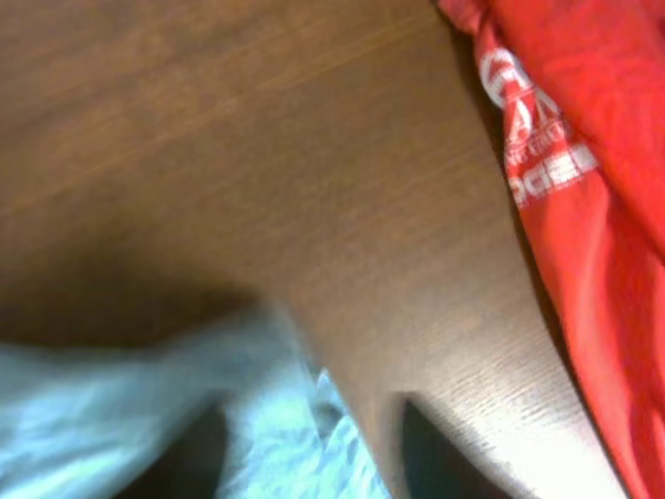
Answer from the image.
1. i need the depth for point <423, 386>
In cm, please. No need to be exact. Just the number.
28
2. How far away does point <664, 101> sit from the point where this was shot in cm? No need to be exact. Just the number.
28
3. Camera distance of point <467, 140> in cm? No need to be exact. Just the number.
29
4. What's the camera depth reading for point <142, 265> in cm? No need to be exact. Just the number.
24
